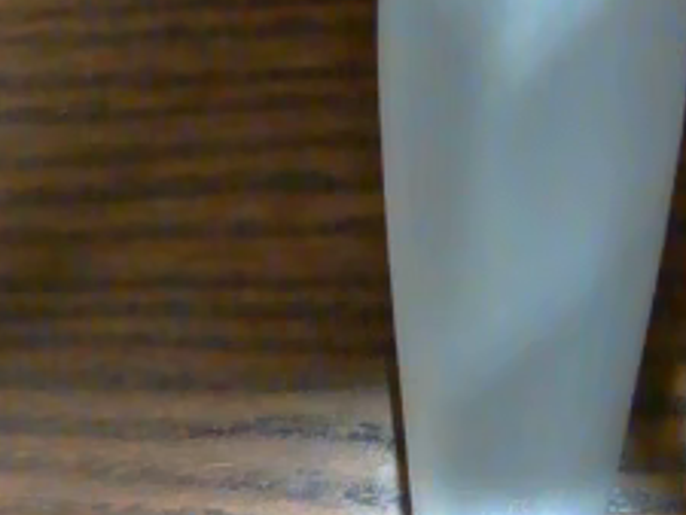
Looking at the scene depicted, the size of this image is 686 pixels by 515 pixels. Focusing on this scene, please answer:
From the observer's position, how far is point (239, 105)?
0.077 meters

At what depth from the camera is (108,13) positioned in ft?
0.241

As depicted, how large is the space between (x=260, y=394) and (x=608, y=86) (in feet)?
0.127

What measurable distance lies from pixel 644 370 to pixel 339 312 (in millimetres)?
28

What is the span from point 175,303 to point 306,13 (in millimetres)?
26

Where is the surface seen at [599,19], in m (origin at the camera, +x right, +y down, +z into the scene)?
(0.018, -0.016, 0.069)

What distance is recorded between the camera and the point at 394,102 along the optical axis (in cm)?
7.5

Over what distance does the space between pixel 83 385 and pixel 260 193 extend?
0.024m

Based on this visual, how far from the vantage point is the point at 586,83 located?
7.1 centimetres

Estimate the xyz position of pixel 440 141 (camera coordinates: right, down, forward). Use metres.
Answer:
(0.007, -0.009, 0.075)

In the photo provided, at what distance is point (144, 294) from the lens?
3.25 inches

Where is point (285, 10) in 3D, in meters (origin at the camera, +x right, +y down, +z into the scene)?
(-0.004, -0.019, 0.074)

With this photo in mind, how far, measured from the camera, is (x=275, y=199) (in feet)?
0.263

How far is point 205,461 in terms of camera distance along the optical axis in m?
0.089

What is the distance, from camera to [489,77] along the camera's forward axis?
0.233 feet

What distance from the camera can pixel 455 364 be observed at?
0.081 metres

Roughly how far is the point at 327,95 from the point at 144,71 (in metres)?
0.014

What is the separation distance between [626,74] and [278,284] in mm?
32
